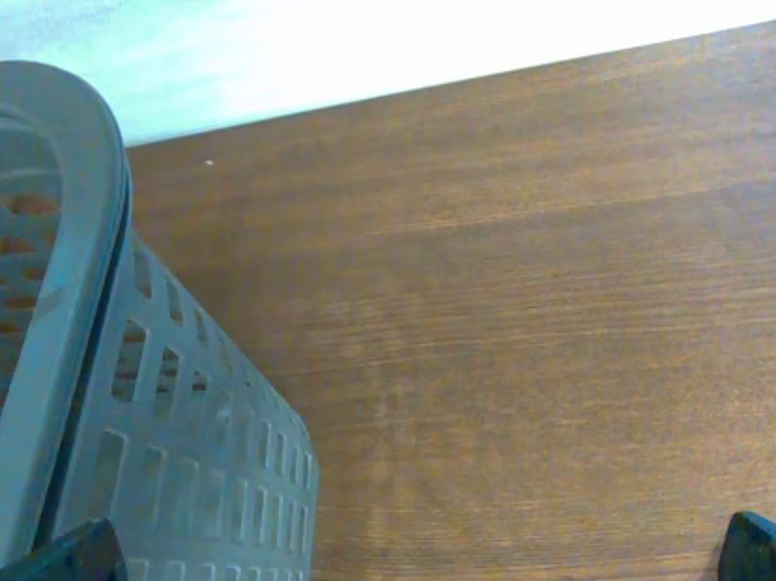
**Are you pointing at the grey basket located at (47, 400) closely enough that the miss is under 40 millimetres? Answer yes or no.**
No.

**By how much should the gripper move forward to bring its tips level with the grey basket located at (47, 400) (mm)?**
49 millimetres from the fingertips.

